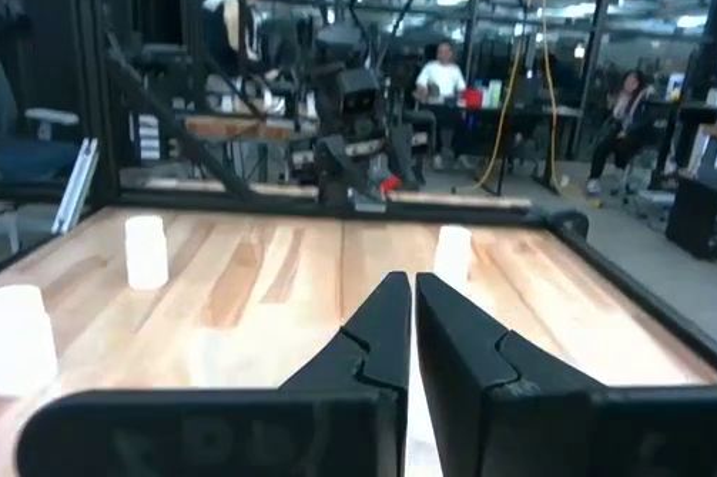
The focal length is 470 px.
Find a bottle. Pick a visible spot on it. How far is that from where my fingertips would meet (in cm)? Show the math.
Where the fingertips would meet: at (423, 299), depth: about 10.9 cm
Bottle: at (14, 321), depth: about 32.3 cm
Ahead = object depth - fingertip depth = 32.3 - 10.9 = 21.4 cm
Right of the fingertips: about -26.6 cm
Down from the fingertips: about 5.3 cm
Straight-line distance = sqrt(ahead^2 + right^2 + down^2) = sqrt(21.4^2 + (-26.6)^2 + 5.3^2) = 34.5 cm
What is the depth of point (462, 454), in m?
0.073
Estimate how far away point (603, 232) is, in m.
3.679
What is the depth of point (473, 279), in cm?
59.3
